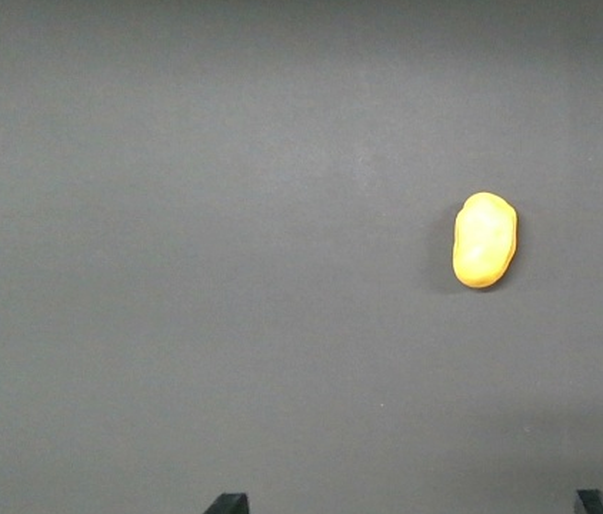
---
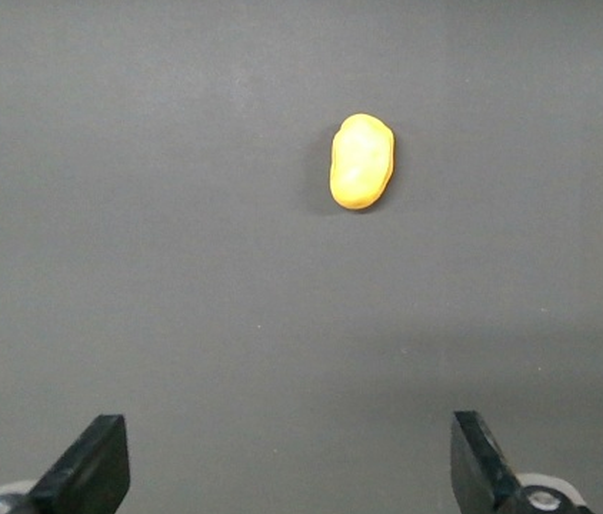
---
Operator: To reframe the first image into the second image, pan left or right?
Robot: right
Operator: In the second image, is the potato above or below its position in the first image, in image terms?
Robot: above
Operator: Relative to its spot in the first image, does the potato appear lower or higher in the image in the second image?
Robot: higher
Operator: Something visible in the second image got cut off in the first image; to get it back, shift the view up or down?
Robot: down
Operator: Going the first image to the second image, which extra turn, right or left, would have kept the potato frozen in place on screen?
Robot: left
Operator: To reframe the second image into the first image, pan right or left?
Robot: left
